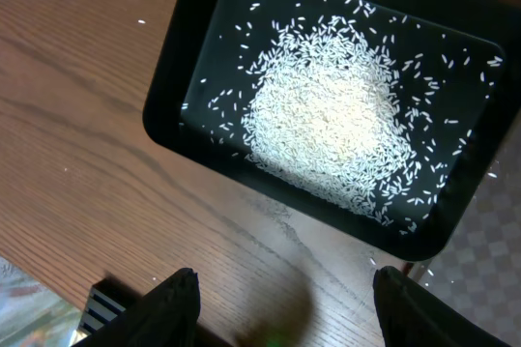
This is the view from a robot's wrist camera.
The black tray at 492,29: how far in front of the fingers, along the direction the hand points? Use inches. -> 7.1 in.
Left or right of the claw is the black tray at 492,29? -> Right.
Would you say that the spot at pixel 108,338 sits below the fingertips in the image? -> Yes.
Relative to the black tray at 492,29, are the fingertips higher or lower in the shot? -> Lower.
